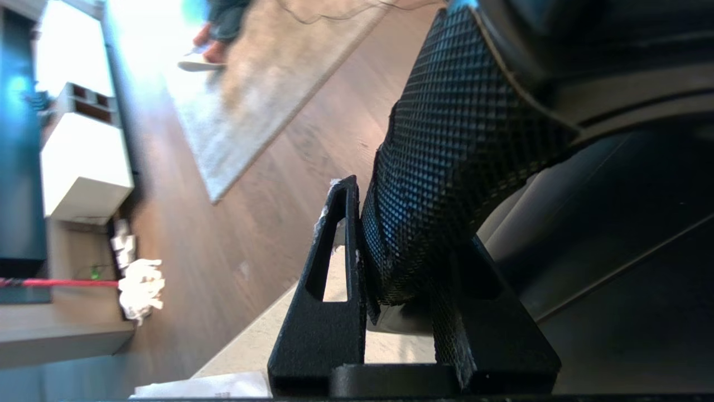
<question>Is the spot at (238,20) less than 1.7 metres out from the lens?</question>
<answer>No</answer>
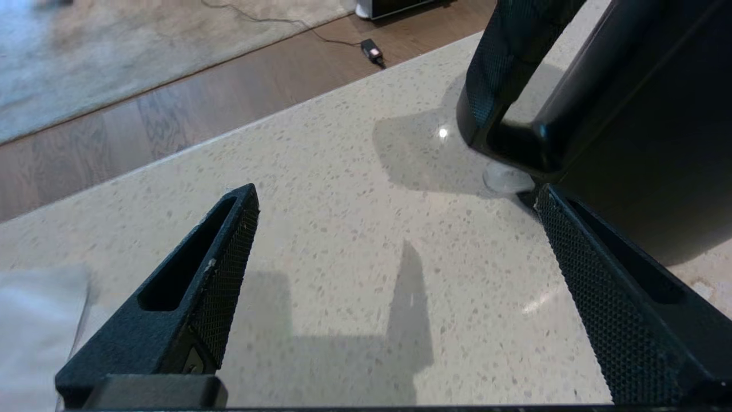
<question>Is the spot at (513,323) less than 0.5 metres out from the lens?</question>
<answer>Yes</answer>
